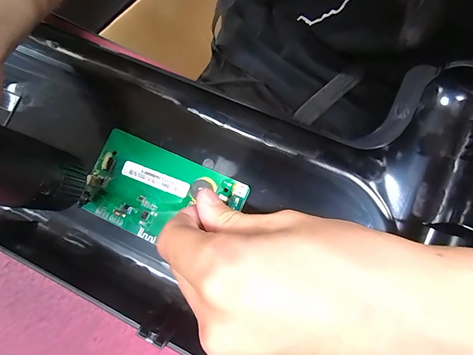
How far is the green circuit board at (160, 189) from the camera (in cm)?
20.4
